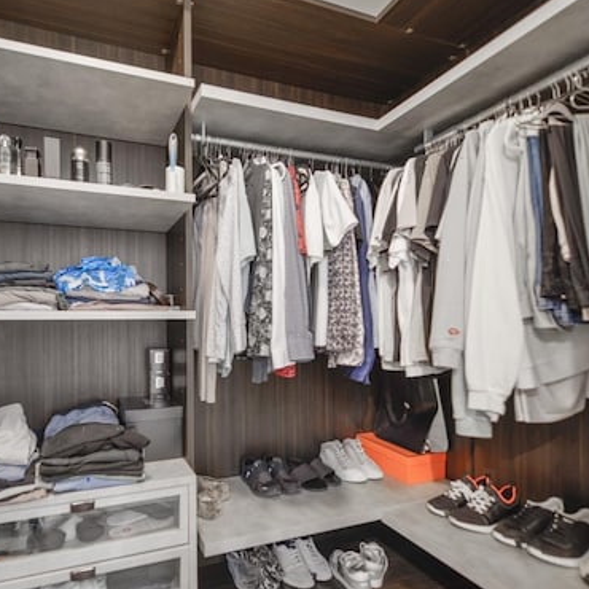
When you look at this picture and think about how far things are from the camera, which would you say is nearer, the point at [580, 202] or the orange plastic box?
the point at [580, 202]

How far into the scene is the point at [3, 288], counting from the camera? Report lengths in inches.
44.0 in

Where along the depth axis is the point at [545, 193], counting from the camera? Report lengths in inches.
41.1 in

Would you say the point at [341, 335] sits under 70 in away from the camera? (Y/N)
Y

